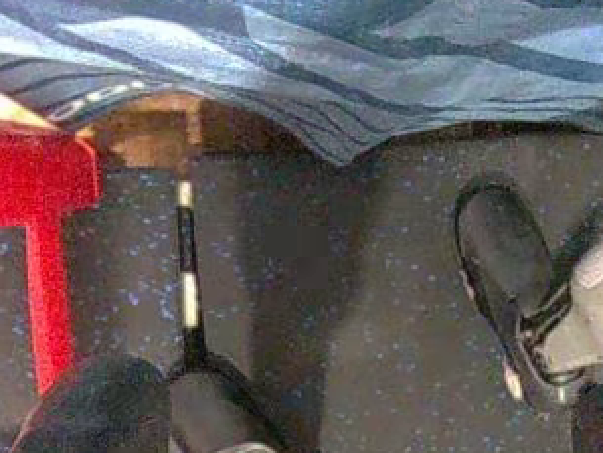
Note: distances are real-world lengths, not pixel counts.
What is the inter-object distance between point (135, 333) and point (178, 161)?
149 millimetres

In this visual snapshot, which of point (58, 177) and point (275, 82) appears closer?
point (275, 82)

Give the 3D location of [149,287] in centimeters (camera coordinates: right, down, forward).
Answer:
(-12.4, 5.1, 65.1)

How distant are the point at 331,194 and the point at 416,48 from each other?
328mm

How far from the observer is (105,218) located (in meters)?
0.65

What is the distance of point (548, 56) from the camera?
35.6 centimetres

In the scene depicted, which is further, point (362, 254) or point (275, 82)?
point (362, 254)

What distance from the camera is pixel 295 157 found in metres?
0.66

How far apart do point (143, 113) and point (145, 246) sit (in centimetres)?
11.4

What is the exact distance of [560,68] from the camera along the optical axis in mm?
367

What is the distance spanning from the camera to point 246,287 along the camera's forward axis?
2.156ft

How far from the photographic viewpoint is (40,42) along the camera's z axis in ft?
1.17

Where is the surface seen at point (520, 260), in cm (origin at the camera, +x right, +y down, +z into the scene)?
(17.2, 2.7, 62.6)

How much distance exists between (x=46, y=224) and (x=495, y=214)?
0.35 metres

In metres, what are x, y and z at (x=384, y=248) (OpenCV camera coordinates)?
(0.069, 0.019, 0.665)

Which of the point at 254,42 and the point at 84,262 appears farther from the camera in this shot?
the point at 84,262

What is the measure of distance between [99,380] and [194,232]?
572mm

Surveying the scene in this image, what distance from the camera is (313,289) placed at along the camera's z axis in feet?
2.17

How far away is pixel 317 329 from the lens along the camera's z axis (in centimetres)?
66.1

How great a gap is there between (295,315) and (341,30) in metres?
0.37

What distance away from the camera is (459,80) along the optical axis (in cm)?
37.1
